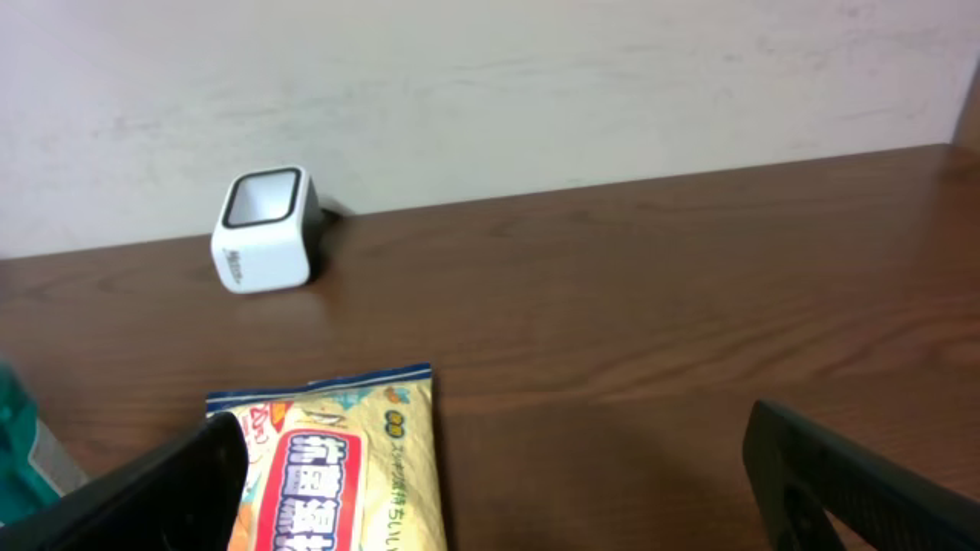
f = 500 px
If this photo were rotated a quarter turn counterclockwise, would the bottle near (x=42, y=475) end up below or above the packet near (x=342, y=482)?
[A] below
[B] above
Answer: A
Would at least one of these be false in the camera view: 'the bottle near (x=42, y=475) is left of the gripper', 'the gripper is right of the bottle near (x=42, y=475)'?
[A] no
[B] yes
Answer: A
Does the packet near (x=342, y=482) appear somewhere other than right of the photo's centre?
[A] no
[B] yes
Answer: B
